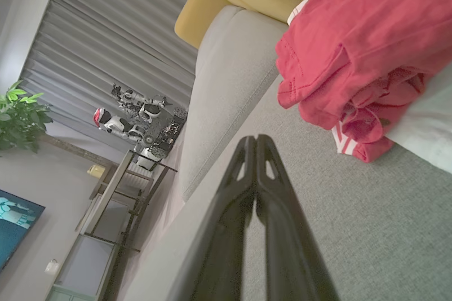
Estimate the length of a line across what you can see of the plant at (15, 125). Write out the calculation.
Physical span ≈ 65.4 cm
Opposite edges: (2, 94), (25, 149)
Span in the image = √((25 - 2)² + (149 - 94)²) = 60 px
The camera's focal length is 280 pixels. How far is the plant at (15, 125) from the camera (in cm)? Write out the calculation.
Depth = focal length · physical span / span in the image = 280 · 65.4 / 60 = 305.2 cm
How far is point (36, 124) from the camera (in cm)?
313.1
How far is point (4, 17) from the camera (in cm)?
321.0
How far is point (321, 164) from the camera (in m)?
0.238
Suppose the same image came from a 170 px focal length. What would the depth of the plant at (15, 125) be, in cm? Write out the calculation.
Depth = focal length · physical span / span in the image = 170 · 65.4 / 60 = 185.3 cm
